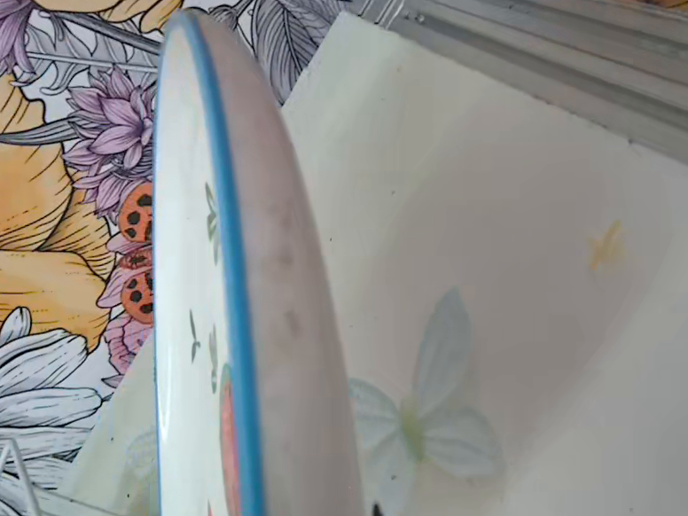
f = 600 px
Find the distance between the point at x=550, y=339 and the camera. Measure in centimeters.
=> roughly 26.4 cm
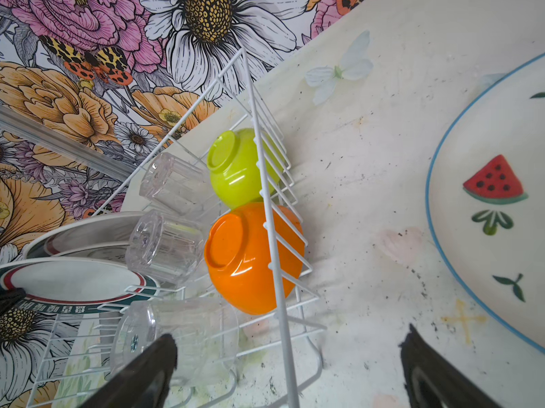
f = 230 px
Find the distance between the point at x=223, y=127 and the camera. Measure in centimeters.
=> roughly 50.8 cm
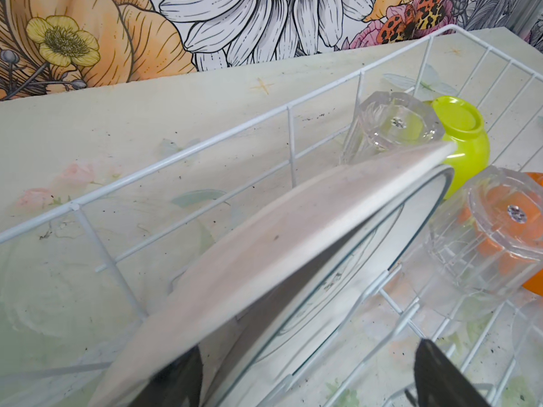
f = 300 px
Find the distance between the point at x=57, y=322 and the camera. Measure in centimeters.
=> roughly 24.6 cm
